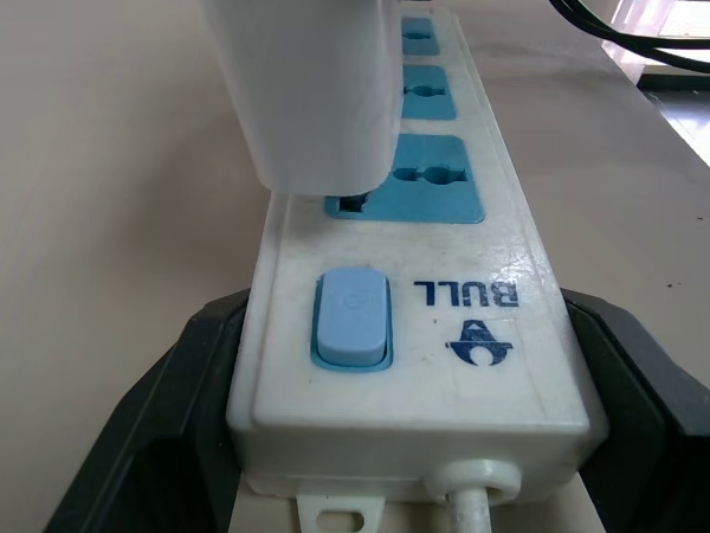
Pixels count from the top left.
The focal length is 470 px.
the spot at (496, 255) range from camera	90 mm
depth to the spot at (426, 235)	93 mm
the spot at (636, 104) compared to the spot at (650, 168), nearer	The spot at (650, 168)
Euclidean distance the spot at (432, 256) to the spot at (496, 255)	13 mm
camera depth of the spot at (432, 256)	89 mm
the spot at (522, 245) distance from viewpoint	93 mm
Distance (the spot at (636, 104), the spot at (522, 245))	147 mm
